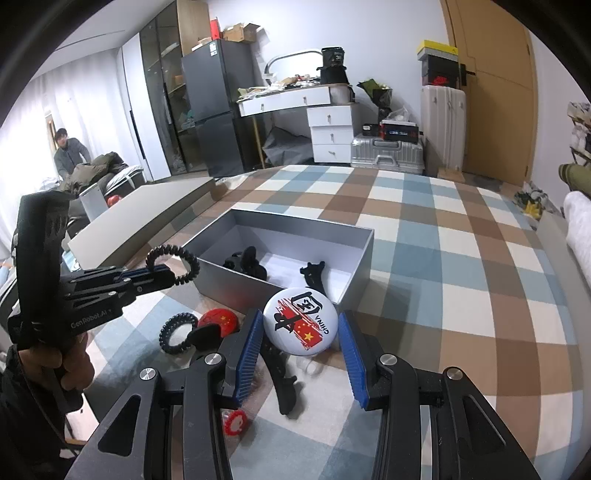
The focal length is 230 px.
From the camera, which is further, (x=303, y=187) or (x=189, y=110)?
(x=189, y=110)

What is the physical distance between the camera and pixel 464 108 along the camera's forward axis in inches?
38.16

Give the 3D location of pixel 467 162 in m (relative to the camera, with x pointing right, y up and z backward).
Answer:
(1.500, 0.857, -1.536)

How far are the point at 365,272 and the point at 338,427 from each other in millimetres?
139

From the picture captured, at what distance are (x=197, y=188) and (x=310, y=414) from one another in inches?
18.66

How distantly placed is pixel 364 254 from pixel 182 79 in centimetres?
269.2

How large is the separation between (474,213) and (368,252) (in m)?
0.296

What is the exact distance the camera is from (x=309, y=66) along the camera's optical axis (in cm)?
151.0

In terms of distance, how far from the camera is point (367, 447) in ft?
0.377

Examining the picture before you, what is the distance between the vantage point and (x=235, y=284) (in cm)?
19.6

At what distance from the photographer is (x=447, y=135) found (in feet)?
3.771

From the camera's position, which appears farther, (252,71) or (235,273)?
(252,71)

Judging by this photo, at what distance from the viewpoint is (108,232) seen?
1.234 ft

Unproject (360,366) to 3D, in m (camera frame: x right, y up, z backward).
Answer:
(0.021, -0.039, -0.073)

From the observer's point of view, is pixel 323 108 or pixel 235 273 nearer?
pixel 235 273

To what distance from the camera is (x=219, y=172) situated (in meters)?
2.148

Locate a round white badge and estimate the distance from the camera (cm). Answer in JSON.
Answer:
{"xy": [299, 322], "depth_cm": 11.8}

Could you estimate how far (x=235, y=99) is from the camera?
1653mm
